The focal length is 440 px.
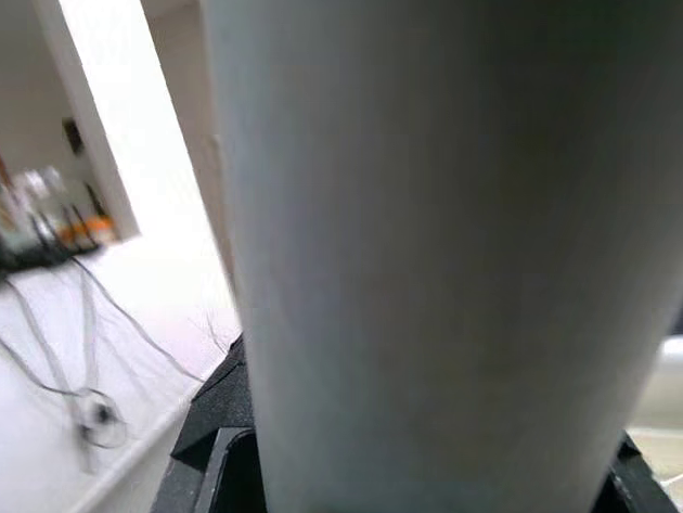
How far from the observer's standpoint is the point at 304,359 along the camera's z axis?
4.9 centimetres

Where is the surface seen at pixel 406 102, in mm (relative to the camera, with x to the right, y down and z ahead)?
(6, -15, 41)

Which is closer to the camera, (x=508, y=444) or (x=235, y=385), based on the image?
(x=508, y=444)

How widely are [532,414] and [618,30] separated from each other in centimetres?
3.9

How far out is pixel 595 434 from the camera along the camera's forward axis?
0.05 m

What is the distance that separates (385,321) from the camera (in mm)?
46

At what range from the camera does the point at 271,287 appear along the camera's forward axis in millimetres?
48

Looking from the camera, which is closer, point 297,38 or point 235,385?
point 297,38

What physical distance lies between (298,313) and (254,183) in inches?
0.57

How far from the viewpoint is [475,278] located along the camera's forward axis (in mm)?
44

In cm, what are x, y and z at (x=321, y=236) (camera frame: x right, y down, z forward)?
(-0.2, -0.2, 4.5)

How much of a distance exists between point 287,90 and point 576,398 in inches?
1.74

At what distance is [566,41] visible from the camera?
40 mm

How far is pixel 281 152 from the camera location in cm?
4.4

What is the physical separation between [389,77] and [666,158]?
2.8 cm

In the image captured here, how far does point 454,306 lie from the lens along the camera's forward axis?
4.5cm

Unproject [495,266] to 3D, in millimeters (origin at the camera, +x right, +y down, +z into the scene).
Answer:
(15, 1, 44)

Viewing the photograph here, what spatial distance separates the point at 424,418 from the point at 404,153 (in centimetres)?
2.8

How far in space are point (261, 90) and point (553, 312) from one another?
0.04 m

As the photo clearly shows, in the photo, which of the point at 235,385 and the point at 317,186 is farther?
the point at 235,385

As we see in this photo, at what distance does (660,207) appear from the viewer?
4.4 centimetres
